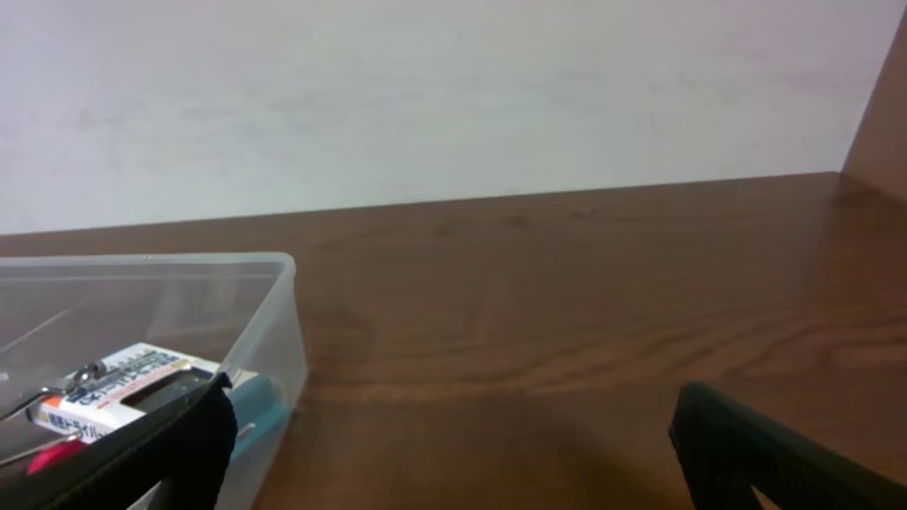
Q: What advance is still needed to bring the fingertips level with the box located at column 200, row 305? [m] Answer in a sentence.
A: The box located at column 200, row 305 is 0.222 metres ahead.
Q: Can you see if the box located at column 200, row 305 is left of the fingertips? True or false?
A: True.
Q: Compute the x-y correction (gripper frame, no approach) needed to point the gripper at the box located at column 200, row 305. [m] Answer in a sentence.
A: It's 0.188 metres left and 0.106 metres down.
